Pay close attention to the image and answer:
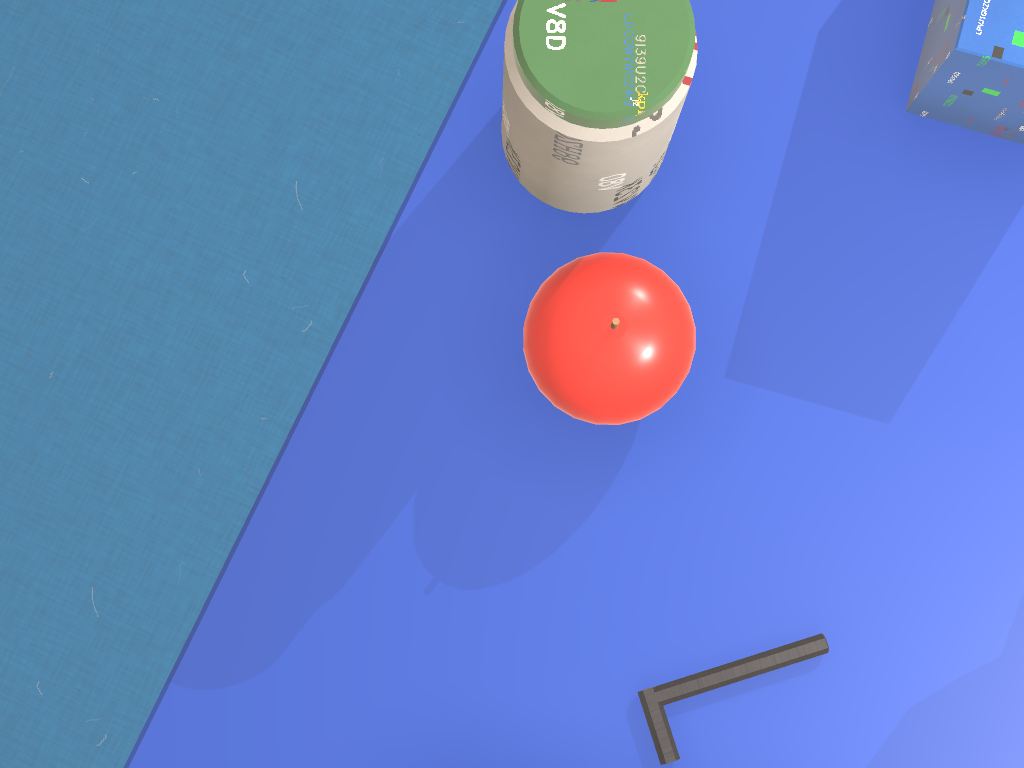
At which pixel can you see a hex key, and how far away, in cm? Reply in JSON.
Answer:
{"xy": [714, 681], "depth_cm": 74.9}

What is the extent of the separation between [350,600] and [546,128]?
0.663 ft

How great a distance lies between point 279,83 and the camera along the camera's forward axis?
1.600 metres

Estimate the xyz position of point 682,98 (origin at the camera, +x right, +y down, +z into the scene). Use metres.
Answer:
(0.057, -0.095, 0.667)

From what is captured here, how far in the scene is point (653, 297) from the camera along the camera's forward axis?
2.362 feet

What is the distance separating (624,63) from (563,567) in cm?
20.7

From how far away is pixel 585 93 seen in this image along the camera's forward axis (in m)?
0.646

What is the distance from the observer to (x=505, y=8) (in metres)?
0.789

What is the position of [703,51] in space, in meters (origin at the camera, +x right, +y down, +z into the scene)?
(0.075, -0.130, 0.788)

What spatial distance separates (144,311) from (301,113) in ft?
0.656

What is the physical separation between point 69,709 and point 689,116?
921 millimetres

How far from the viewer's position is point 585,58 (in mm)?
648

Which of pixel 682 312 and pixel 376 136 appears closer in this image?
pixel 682 312

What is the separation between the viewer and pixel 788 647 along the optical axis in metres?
0.753

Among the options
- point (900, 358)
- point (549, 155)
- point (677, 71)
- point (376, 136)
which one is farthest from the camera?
point (376, 136)

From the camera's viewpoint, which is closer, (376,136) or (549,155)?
(549,155)

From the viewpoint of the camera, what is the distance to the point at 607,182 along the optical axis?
72.4 centimetres

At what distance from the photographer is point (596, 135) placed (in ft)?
2.176
